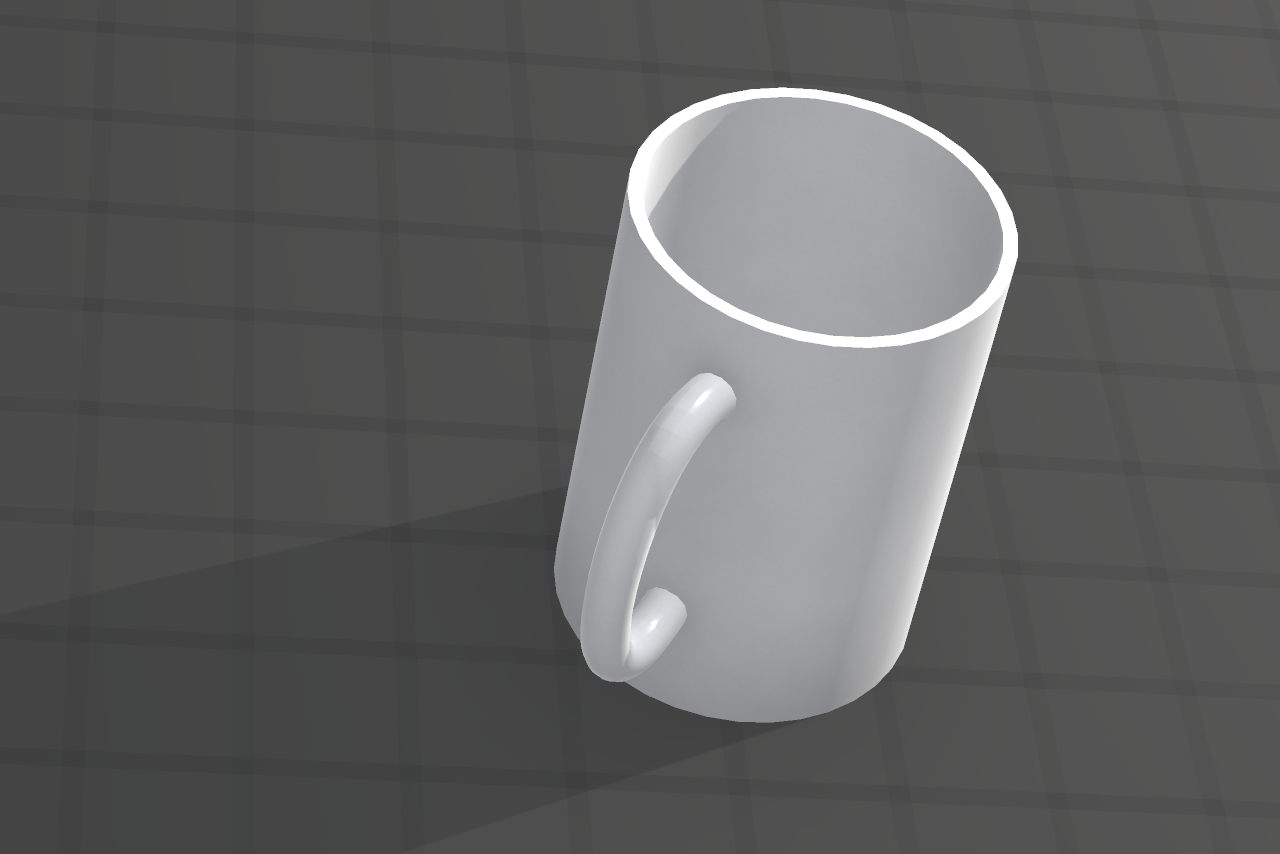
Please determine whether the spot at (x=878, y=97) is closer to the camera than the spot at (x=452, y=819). Nope
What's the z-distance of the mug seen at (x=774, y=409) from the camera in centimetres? ~72.0 cm
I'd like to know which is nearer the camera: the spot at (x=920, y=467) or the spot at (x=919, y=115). The spot at (x=920, y=467)
